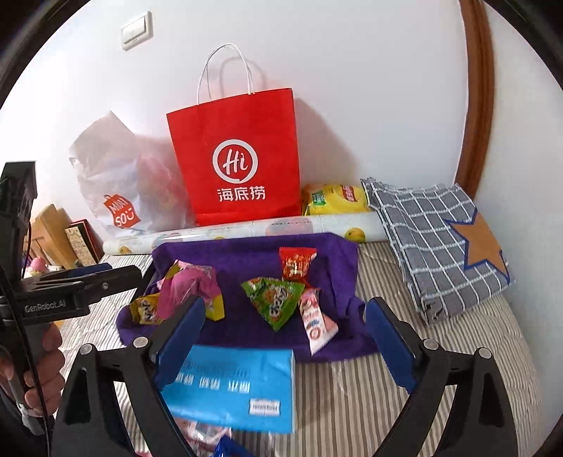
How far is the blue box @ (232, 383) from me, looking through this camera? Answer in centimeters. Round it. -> 16 centimeters
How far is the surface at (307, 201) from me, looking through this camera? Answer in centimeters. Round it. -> 44 centimeters
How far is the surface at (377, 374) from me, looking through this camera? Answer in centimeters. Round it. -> 20 centimeters
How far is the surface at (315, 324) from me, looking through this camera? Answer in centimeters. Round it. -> 22 centimeters
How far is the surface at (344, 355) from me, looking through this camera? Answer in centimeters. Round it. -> 22 centimeters
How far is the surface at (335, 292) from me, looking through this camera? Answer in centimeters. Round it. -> 28 centimeters
